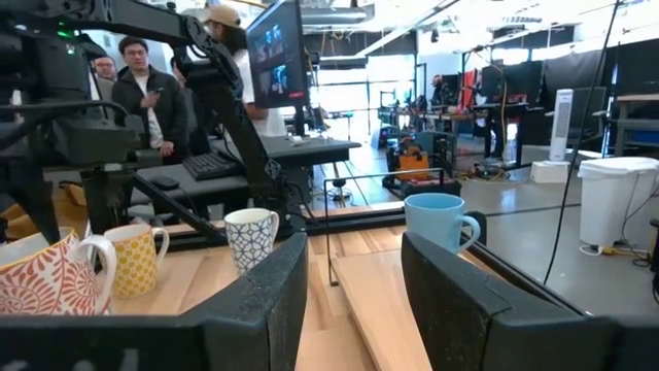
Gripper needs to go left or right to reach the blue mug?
right

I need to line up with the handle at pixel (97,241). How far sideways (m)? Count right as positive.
-0.234

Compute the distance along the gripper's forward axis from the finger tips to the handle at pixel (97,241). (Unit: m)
0.182

